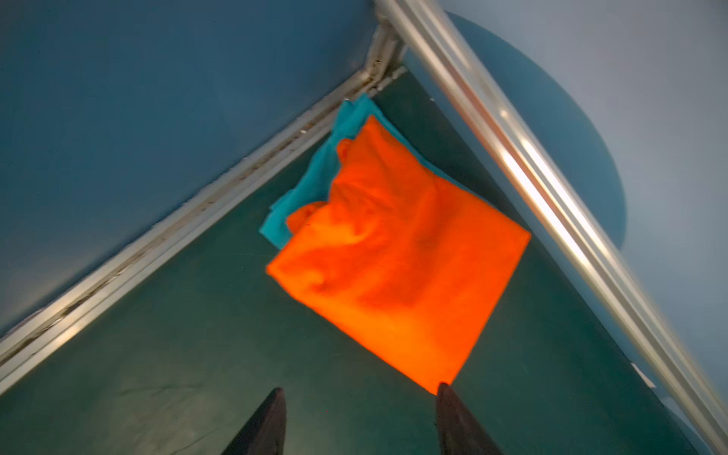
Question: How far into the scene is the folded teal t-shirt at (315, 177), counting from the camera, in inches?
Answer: Roughly 10.8 in from the viewpoint.

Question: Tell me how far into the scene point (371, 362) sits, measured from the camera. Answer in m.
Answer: That's 0.295 m.

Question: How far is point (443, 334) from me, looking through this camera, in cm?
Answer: Around 27.2 cm.

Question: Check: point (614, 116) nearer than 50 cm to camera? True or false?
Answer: true

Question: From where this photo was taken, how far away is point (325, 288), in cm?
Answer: That's 24.4 cm.

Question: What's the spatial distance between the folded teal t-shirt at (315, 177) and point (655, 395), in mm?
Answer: I'd say 590 mm.

